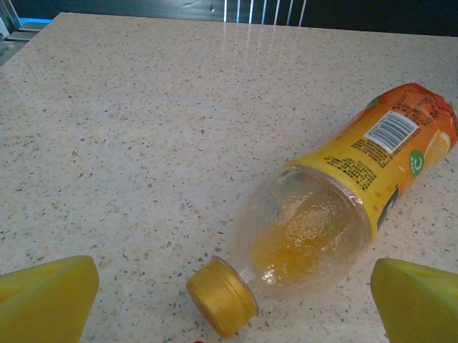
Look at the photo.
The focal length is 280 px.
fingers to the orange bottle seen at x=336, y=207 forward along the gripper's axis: 1.6 inches
